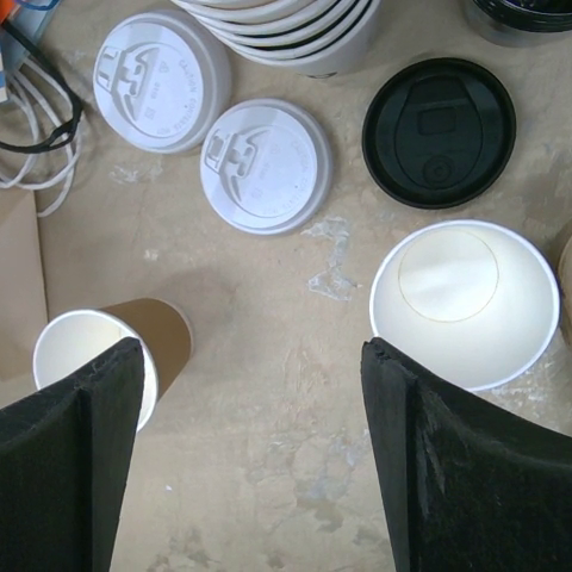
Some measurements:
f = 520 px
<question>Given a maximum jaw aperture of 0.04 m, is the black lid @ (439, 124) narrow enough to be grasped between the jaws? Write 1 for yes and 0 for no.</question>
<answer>0</answer>
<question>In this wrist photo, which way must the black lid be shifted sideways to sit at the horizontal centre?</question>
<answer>left</answer>
